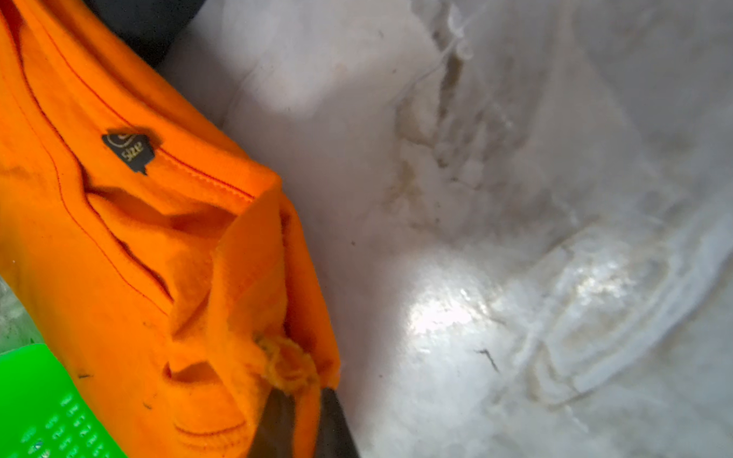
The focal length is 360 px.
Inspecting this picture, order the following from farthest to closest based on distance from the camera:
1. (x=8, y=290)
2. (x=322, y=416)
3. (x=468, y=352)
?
(x=8, y=290)
(x=468, y=352)
(x=322, y=416)

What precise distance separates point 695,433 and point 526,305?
5.0 cm

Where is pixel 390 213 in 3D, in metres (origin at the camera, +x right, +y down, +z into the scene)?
(0.006, -0.005, 0.120)

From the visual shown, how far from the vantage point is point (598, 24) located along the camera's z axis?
0.289 feet

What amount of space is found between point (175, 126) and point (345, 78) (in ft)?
0.175

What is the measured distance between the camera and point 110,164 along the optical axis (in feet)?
0.382

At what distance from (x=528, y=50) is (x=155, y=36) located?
0.112 m

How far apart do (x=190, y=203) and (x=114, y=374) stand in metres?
0.119

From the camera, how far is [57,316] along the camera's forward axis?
0.174 m

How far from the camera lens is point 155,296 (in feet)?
0.442

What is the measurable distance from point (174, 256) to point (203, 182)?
0.030 metres

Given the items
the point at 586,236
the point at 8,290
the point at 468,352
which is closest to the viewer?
the point at 586,236

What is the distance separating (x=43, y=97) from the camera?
0.380 feet

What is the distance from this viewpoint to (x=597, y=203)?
0.102 meters

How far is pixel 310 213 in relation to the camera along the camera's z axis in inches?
5.08

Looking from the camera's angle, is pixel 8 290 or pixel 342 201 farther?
pixel 8 290

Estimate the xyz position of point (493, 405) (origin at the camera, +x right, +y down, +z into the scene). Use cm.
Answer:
(4.0, 5.4, 13.4)

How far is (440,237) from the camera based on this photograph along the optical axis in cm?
11.8

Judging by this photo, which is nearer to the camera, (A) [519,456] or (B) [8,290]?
(A) [519,456]

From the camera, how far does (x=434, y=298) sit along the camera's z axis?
0.126m

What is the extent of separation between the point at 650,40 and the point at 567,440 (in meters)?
0.108

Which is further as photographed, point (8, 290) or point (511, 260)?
point (8, 290)

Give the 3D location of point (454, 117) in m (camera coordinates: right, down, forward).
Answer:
(0.023, -0.029, 0.104)
